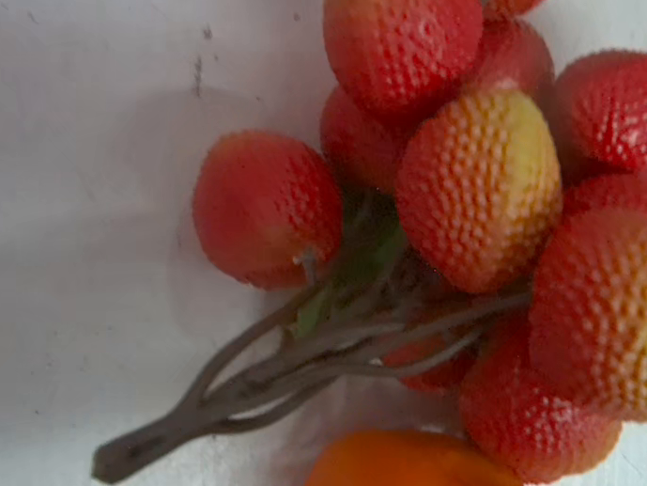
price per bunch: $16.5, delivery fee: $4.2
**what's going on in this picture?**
a bunch of bumpy red and yellowish fruit that look like lychees lies on a pale surface, joined by a branching brown stem, with part of a smooth orange object at the bottom edge.

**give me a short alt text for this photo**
a cluster of bumpy red fruit on a brown branching stem, resting on a light surface.

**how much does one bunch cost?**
$16.5

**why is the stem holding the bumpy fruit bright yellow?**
the stem isn't yellow, it's a dark greyish brown.

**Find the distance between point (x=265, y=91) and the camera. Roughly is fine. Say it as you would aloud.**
eighteen centimetres

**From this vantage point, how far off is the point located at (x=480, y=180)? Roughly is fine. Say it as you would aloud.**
twelve centimetres

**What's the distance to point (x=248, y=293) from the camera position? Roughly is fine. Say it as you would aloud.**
eighteen centimetres

